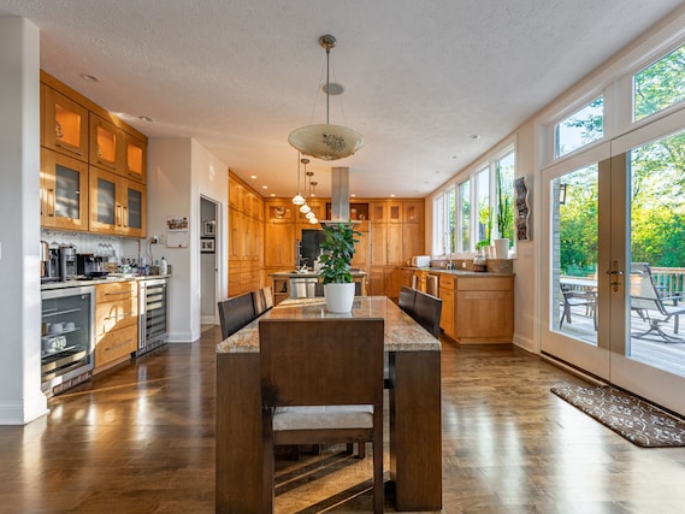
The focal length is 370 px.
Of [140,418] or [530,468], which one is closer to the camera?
[530,468]

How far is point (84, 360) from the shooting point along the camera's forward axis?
3.27 m

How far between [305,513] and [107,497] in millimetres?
906

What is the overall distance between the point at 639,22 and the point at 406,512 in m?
3.32

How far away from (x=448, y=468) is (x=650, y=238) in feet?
7.25

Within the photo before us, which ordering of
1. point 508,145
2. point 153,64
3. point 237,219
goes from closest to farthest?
point 153,64
point 508,145
point 237,219

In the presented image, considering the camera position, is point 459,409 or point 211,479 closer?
point 211,479

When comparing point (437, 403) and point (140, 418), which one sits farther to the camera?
point (140, 418)

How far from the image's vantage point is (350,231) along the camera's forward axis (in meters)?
1.93

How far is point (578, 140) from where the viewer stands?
3.43 m

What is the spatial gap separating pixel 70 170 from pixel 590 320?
195 inches

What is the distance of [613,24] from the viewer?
245cm

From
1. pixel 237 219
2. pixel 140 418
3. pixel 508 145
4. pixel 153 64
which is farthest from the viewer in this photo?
pixel 237 219

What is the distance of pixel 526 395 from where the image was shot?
2.85 meters

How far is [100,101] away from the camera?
12.3ft

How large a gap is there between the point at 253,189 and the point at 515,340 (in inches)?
243

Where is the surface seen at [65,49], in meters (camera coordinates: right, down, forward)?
(-2.09, -1.57, 2.84)

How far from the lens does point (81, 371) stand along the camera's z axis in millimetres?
3223

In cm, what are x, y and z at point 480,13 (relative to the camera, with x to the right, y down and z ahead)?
(89, -156, 233)

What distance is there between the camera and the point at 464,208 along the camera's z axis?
6.82 metres

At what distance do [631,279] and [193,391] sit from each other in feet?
11.8

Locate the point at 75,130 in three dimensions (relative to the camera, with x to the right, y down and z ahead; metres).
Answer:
(-2.52, -1.19, 3.54)

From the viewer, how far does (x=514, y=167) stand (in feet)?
15.1
